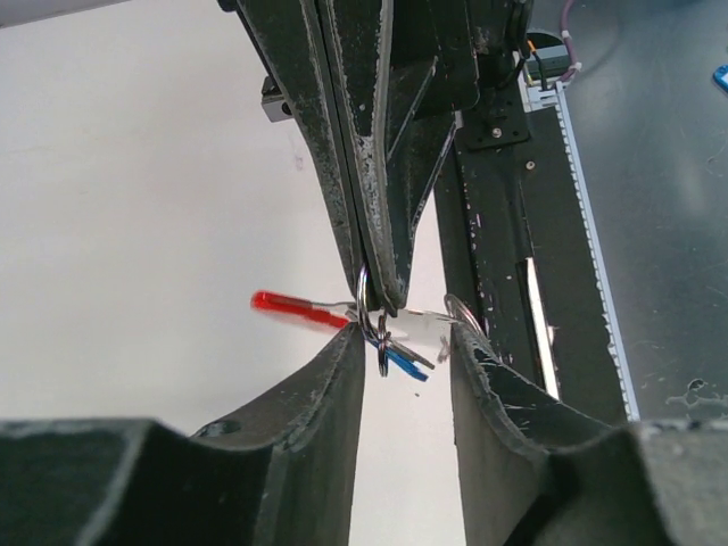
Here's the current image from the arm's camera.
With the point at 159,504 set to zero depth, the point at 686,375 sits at 39.2 cm.
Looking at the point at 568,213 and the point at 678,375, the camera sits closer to the point at 678,375.
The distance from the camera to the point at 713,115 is 49.0 cm.
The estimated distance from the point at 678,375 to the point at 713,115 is 28.6 cm.
